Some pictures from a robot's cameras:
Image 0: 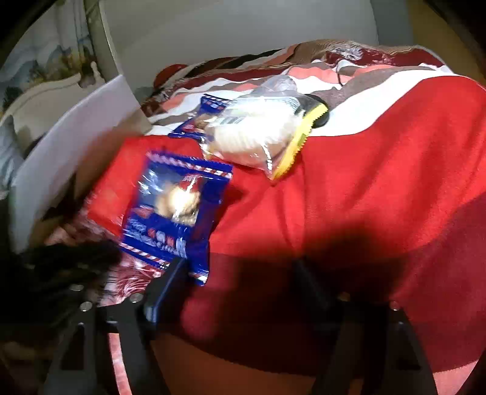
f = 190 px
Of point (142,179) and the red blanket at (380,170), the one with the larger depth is point (142,179).
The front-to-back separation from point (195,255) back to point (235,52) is 71.1 cm.
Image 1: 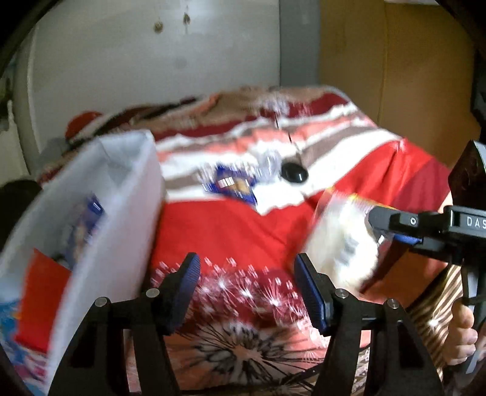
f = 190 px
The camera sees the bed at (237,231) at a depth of 23.1 cm.
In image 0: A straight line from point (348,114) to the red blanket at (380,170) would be 9.0 cm long.
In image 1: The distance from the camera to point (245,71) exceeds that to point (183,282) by 91.6 cm.
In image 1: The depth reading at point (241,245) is 22.1 cm.
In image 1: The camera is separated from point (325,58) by 63.7 cm.
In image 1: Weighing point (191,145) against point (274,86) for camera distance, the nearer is point (191,145).
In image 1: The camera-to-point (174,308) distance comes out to 6.8 cm.
